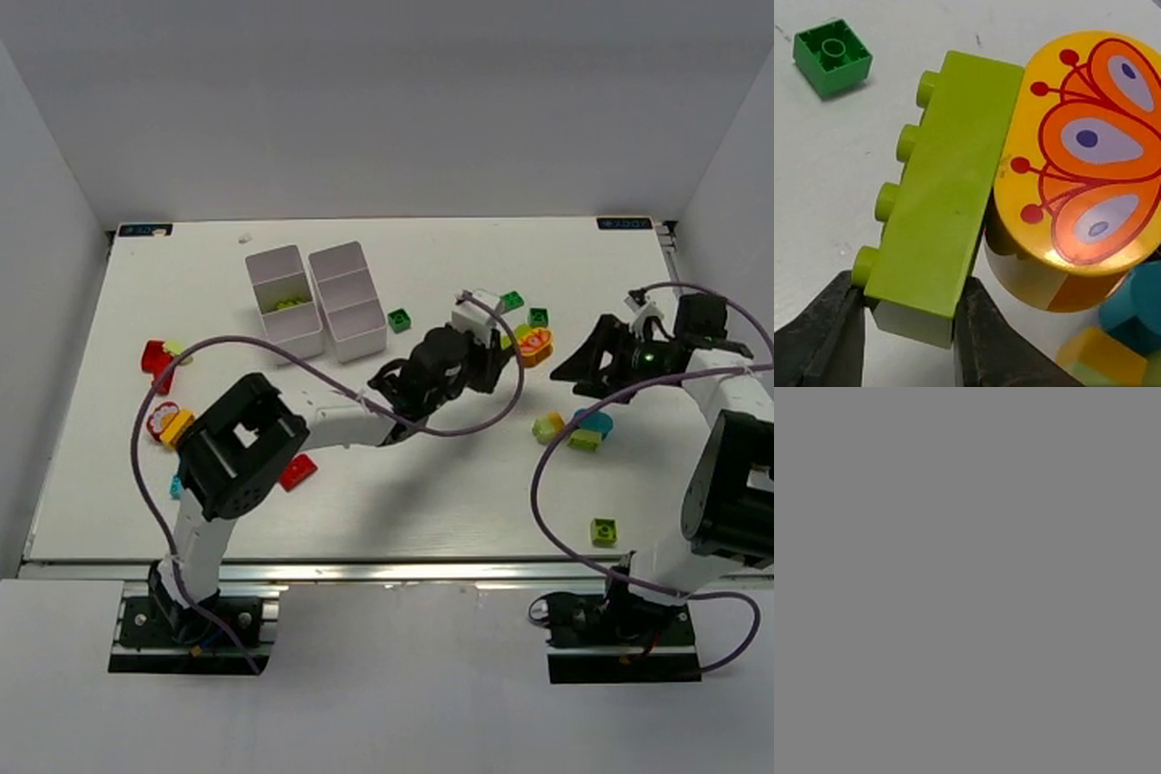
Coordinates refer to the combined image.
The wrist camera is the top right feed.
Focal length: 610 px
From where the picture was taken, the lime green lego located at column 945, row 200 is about 5.2 inches away.
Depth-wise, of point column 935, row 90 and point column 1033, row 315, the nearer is point column 935, row 90.
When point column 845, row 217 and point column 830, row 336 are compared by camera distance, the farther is point column 845, row 217.
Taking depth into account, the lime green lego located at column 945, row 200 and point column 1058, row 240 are 1.0 inches apart.
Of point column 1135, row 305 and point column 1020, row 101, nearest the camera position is point column 1020, row 101.
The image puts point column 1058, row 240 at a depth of 5.0 inches.
